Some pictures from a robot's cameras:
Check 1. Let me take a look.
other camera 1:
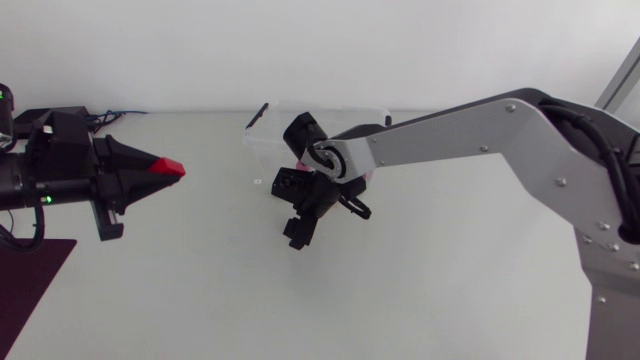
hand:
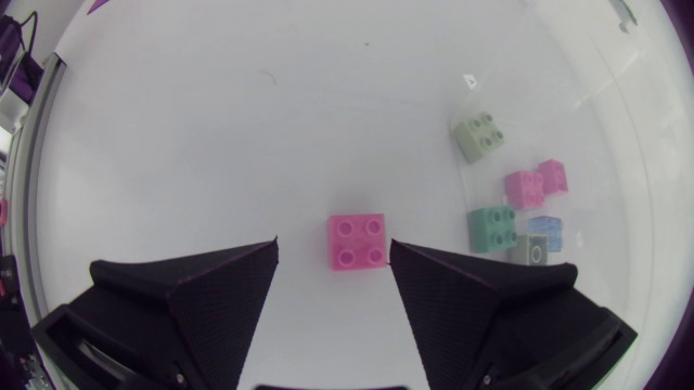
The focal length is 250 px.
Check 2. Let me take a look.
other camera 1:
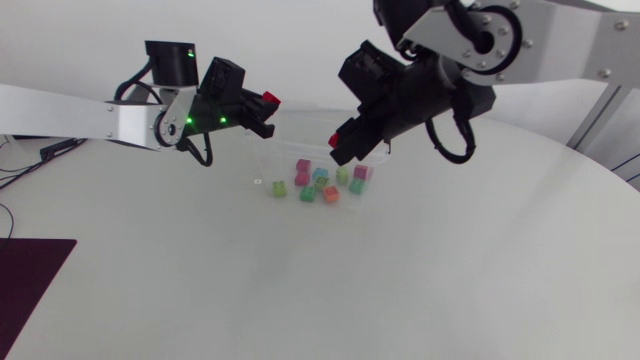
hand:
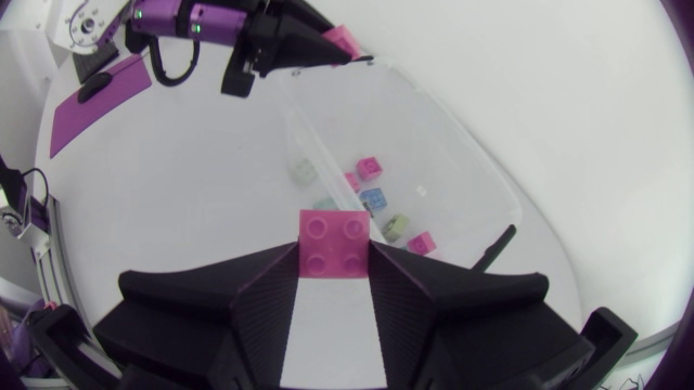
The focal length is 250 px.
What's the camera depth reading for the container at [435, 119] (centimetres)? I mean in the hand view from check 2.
30.6 centimeters
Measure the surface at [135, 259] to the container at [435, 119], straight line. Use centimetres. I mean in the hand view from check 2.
47.9 centimeters
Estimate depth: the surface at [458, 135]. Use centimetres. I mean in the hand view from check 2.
28.7 centimeters
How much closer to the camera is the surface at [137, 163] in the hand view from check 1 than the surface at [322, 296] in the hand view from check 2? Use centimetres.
16.2 centimeters
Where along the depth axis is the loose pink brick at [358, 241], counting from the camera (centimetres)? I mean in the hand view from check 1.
13.3 centimeters
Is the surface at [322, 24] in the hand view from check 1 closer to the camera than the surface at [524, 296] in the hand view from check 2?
no
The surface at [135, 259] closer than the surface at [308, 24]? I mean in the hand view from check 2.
no
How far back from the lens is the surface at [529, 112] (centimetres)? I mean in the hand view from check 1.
21.1 centimeters
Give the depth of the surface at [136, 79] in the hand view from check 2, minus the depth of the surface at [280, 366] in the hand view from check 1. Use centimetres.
31.2 centimeters
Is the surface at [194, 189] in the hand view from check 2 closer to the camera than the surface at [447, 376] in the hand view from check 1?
no
